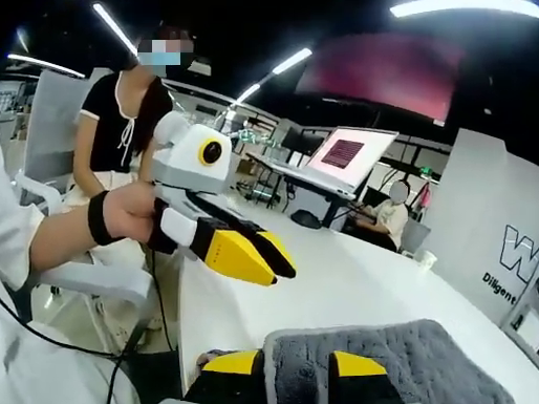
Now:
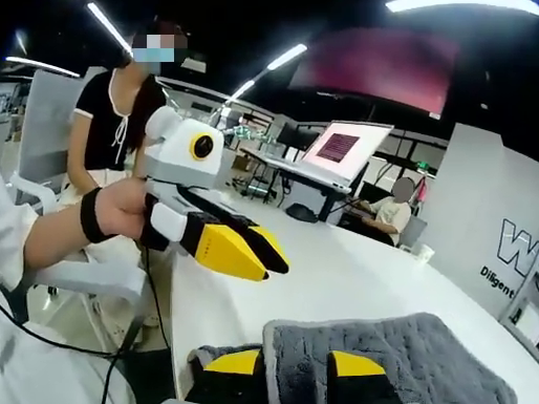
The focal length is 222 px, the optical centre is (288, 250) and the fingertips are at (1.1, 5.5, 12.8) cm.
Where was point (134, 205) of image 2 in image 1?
[143, 208]
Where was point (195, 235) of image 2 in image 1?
[205, 240]
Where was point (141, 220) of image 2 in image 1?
[149, 224]
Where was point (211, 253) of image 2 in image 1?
[221, 258]
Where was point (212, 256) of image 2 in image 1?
[222, 261]
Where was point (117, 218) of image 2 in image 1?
[125, 221]
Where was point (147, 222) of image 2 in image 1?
[156, 227]
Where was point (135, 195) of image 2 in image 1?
[144, 199]
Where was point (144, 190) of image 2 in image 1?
[153, 194]
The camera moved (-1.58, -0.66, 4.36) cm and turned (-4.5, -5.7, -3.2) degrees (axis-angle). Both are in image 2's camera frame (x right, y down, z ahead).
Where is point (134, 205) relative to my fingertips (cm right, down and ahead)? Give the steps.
Match in image 1: (143, 208)
Lens distortion: too large to triangulate
Depth ~ 16.0 cm
Right of the camera ~ -13.7 cm
Down from the camera ~ -4.1 cm
From the fingertips = (right, down, depth) - fingertips = (-13.7, -4.1, 16.0) - (1.1, 5.5, 12.8) = (-14.8, -9.6, 3.2) cm
Would closing now pinch that exact spot? no
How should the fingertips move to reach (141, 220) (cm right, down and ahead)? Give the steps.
Match in image 1: (149, 224)
Lens distortion: too large to triangulate
Depth ~ 17.0 cm
Right of the camera ~ -13.6 cm
Down from the camera ~ -2.8 cm
From the fingertips = (right, down, depth) - fingertips = (-13.6, -2.8, 17.0) - (1.1, 5.5, 12.8) = (-14.7, -8.3, 4.2) cm
Would closing now pinch that exact spot? no
